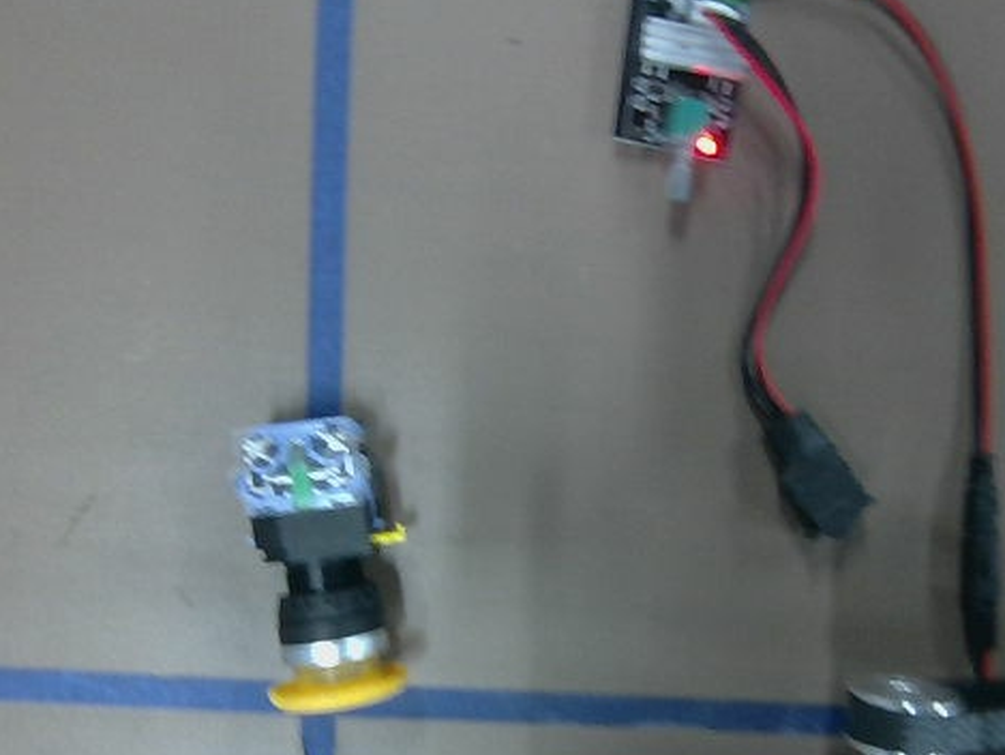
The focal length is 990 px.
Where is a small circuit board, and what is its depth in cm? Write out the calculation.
Location: (680, 69)
Opposite edges: (627, 52), (746, 68)
Span in pixels = sqrt((746 - 627)**2 + (68 - 52)**2) = 120 px
True span ~ 3.4 cm
Depth = focal length * true span / span in pixels = 990 * 3.4 / 120 = 28.1 cm
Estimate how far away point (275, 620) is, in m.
0.297
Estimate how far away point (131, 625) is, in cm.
29.4
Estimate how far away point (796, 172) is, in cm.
29.9
